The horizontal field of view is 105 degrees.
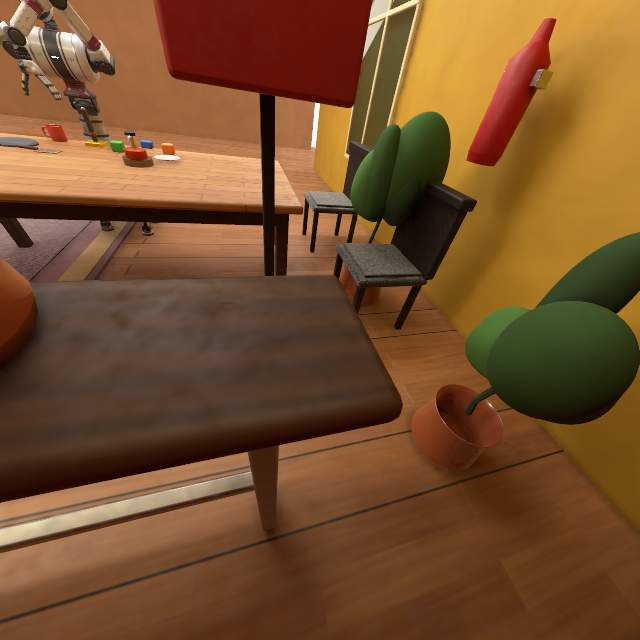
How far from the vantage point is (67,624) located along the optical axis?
0.708 meters

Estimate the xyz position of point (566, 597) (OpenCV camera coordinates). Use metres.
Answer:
(0.898, 1.011, 0.887)

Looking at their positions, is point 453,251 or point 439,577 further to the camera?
point 453,251

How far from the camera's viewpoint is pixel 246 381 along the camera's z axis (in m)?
0.243

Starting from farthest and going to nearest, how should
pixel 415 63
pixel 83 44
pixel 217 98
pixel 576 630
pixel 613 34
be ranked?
pixel 217 98 > pixel 415 63 > pixel 83 44 > pixel 613 34 > pixel 576 630

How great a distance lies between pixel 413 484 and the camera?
109.2 centimetres

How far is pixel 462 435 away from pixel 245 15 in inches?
71.35

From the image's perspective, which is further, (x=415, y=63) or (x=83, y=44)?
(x=415, y=63)

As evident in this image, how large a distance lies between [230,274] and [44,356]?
1.973 meters

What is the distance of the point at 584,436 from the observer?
1.217 meters

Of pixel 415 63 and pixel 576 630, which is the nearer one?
pixel 576 630

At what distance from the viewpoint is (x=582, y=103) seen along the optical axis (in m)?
1.137

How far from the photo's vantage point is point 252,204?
1222mm

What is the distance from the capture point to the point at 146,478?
983mm

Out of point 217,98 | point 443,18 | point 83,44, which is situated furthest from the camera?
point 217,98

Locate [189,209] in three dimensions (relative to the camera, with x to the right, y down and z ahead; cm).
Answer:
(-62.6, -53.0, 116.8)

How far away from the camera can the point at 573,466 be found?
1247 millimetres

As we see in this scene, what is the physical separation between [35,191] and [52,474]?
56.40 inches

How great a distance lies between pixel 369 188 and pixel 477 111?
965 millimetres

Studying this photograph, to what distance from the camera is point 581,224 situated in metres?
1.171

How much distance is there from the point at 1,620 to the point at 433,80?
3597 millimetres

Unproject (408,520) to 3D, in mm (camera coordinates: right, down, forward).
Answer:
(361, 818, 993)

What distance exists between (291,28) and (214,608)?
1.720m
